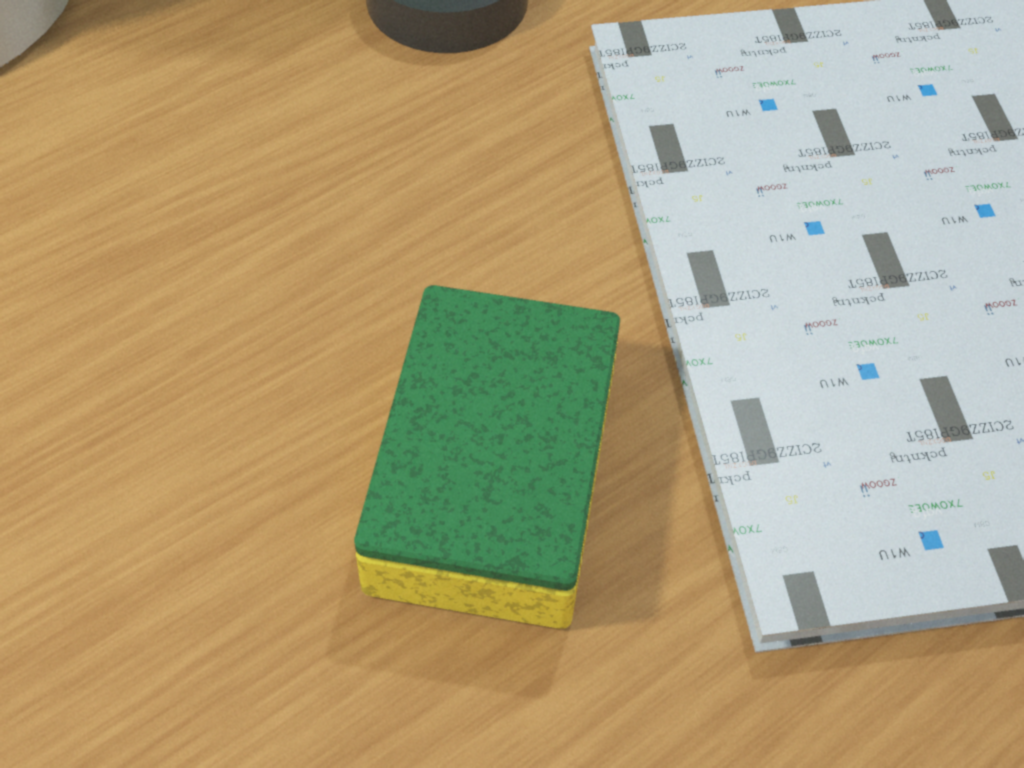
The direct distance between the sponge @ x=490, y=457 and the spot at pixel x=396, y=593 works out to 1.8 inches.
Measured point to point, the spot at pixel x=737, y=517 and the spot at pixel x=854, y=257 are 4.2 inches apart.
The z-distance from the camera to the sponge @ x=490, y=457 is 14.5 inches.
The range from the camera to the spot at pixel x=934, y=111 is 18.8 inches.
The spot at pixel x=670, y=302 appears at a camera distance of 16.7 inches.
